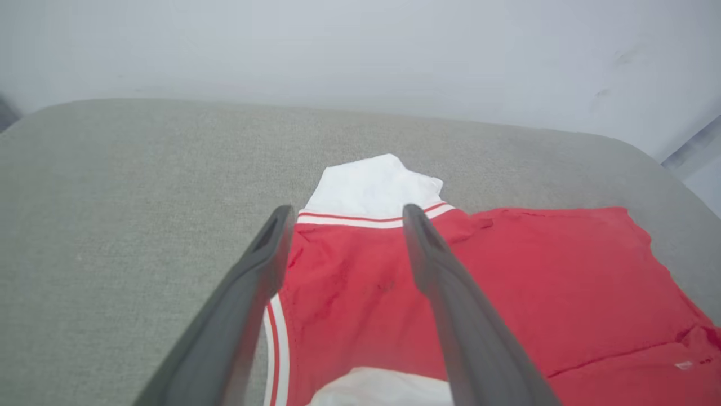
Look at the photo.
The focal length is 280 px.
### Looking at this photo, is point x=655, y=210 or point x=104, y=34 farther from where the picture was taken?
point x=104, y=34

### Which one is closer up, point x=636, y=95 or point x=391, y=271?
point x=391, y=271

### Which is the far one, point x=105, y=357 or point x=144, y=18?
point x=144, y=18

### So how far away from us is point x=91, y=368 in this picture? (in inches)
6.8

